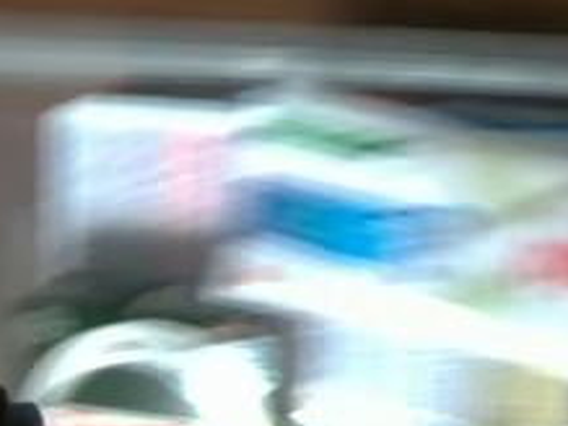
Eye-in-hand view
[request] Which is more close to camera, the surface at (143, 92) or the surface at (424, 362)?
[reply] The surface at (424, 362)
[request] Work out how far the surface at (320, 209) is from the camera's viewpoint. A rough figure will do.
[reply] Around 19 centimetres
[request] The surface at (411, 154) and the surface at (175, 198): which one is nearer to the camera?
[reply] The surface at (411, 154)
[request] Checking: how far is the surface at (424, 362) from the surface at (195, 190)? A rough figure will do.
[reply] Around 7 centimetres
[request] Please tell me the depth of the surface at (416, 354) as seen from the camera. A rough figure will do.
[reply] Around 20 centimetres
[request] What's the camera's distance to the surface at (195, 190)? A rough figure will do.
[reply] Around 22 centimetres
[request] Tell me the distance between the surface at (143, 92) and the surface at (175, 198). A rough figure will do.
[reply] Around 5 centimetres
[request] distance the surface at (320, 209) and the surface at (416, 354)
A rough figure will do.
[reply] Around 4 centimetres
